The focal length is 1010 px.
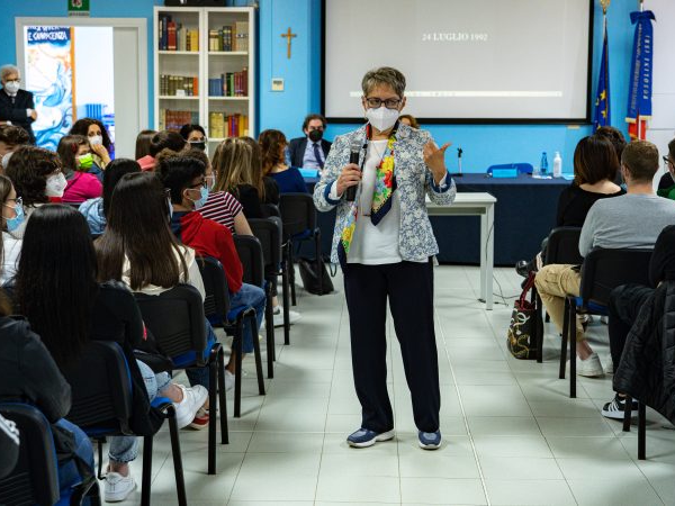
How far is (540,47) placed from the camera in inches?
394

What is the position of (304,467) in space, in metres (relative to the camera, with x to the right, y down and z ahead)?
(-0.13, 0.84, 3.98)

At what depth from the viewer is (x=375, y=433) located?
422 cm

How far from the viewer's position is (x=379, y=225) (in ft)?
13.0

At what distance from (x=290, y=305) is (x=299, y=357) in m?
1.30

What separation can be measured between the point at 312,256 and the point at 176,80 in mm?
3115

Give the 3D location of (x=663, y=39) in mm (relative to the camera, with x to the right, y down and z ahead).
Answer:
(3155, -2065, 9842)

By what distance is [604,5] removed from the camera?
9.67 metres

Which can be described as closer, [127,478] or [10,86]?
[127,478]

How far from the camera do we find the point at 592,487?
12.4 feet

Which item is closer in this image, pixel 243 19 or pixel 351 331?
pixel 351 331

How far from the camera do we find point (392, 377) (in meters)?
5.28

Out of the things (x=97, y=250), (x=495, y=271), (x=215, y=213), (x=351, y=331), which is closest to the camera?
(x=97, y=250)

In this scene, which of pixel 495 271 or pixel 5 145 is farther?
pixel 495 271

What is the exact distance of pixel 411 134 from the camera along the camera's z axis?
3979 millimetres

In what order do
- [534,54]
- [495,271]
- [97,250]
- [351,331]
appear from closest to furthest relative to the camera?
[97,250], [351,331], [495,271], [534,54]

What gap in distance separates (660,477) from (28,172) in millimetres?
2909

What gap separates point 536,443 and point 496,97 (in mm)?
6387

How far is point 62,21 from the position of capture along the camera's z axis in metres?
10.7

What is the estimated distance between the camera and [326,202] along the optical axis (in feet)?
13.1

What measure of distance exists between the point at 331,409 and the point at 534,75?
20.3 ft

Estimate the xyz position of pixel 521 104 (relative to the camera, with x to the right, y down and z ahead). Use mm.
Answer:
(1840, -1491, 10153)

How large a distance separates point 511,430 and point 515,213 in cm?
418
